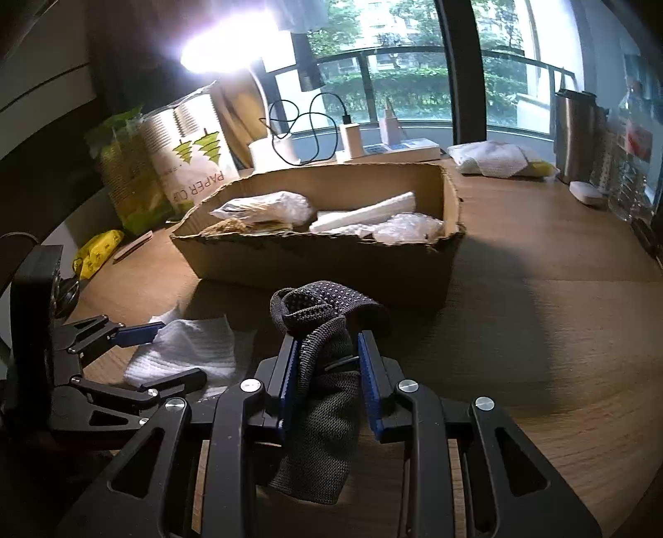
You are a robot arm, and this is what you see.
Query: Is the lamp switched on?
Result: Yes, it's glowing brightly.
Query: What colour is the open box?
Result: Brown
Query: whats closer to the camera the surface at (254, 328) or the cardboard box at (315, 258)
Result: the cardboard box at (315, 258)
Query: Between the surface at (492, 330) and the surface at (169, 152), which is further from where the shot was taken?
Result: the surface at (169, 152)
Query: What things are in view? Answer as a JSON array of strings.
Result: ["open cardboard box", "dark mesh cloth", "black gripper arms", "crumpled white tissue", "lamp", "clear plastic bottle", "metal container", "paper cup package", "green bag", "black cable", "table", "window"]
